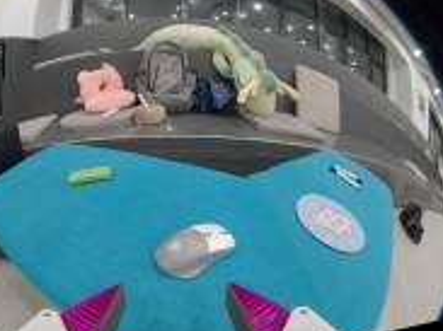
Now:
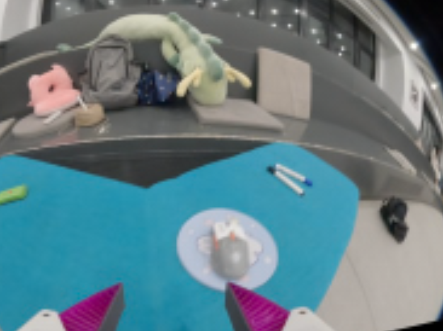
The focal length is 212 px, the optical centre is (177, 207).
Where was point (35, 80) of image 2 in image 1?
[85, 76]
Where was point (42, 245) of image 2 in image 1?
[159, 223]
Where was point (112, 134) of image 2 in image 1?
[182, 132]
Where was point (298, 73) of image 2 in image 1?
[329, 89]
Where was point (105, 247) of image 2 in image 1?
[237, 223]
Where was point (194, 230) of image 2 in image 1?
[306, 209]
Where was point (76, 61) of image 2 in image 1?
[128, 63]
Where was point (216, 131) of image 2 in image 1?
[276, 138]
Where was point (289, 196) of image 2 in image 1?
[351, 191]
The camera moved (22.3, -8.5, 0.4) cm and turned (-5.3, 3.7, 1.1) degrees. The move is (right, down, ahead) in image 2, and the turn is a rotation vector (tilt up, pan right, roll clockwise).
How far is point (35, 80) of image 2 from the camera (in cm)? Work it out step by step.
Match in image 1: (85, 76)
Lens distortion: too large to triangulate
Depth: about 81.1 cm
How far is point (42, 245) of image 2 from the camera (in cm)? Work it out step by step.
Match in image 1: (159, 223)
Lens distortion: too large to triangulate
Depth: about 37.0 cm
